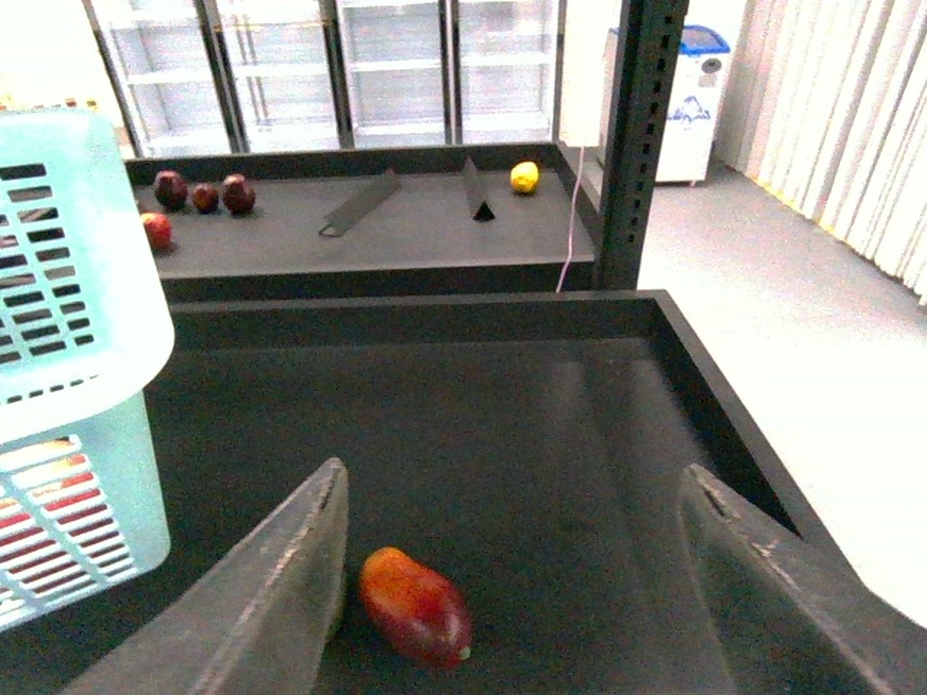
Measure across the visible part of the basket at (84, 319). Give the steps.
Real size ~ 28.6 cm
Opposite edges: (86, 112), (86, 595)
Size in the image = 595 - 112 = 483 px
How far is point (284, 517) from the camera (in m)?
0.080
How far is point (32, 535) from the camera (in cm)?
26.8
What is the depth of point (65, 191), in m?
0.375
